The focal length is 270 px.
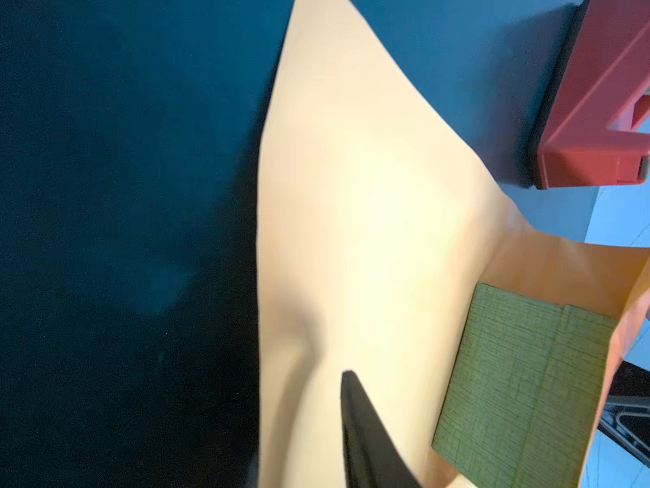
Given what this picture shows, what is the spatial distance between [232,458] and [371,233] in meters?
0.082

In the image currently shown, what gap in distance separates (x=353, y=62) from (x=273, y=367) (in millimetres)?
100

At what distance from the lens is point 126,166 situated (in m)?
0.055

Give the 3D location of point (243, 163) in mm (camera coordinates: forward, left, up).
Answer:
(72, 22, 20)

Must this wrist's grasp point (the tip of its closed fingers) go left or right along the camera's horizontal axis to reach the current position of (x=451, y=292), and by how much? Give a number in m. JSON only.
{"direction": "right", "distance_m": 0.088}

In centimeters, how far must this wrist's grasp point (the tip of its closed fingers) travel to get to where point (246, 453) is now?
3.1

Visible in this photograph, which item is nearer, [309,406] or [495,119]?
[309,406]

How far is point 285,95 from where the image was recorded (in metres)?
0.076

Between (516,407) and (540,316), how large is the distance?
2.16 inches

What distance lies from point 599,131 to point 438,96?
16.8 centimetres

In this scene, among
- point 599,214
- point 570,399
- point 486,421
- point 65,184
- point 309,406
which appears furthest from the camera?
point 599,214

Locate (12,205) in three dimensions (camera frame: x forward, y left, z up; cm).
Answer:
(4.5, 5.6, 0.6)

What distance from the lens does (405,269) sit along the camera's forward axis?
137 millimetres

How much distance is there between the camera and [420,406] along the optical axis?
186mm

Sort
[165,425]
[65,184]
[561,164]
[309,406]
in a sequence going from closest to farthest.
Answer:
[65,184] < [165,425] < [309,406] < [561,164]

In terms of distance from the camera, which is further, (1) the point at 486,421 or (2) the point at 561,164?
(2) the point at 561,164

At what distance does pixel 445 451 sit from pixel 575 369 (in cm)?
10.1

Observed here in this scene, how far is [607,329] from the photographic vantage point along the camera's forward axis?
15.4 centimetres

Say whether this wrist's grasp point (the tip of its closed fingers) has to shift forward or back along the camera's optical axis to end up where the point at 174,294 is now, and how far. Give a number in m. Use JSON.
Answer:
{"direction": "back", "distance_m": 0.028}

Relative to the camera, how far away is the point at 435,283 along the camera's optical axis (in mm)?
165

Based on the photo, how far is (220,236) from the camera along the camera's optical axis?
7.2cm

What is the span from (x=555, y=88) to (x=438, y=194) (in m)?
0.180

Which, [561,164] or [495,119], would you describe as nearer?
[495,119]

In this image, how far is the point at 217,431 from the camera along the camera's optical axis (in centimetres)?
8.4

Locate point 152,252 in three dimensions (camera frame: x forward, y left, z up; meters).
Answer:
(0.062, 0.041, -0.002)

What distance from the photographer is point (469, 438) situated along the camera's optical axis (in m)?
0.196

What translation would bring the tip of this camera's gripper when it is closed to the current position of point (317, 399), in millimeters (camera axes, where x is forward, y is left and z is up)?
(19, -3, -12)
